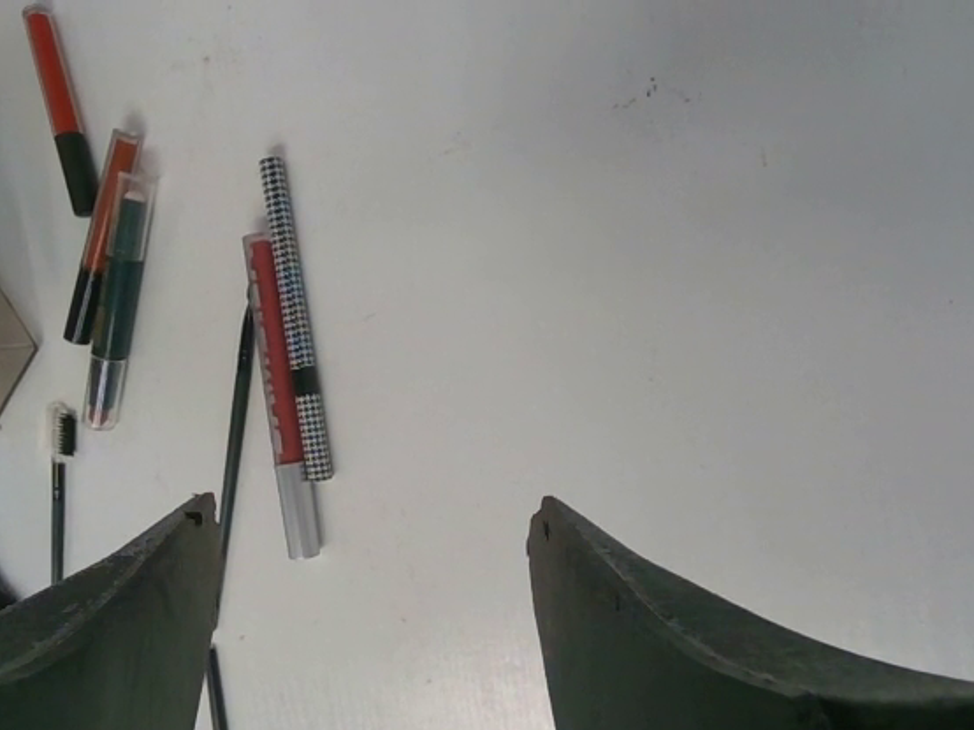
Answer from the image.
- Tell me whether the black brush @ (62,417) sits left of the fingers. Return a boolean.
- True
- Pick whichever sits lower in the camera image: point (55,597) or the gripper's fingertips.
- Point (55,597)
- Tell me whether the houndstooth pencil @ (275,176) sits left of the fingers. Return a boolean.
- True
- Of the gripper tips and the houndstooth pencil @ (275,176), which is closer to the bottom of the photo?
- The gripper tips
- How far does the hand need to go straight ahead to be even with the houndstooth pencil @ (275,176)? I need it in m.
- 0.182m
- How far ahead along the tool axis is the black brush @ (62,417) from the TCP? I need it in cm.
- 17.0cm
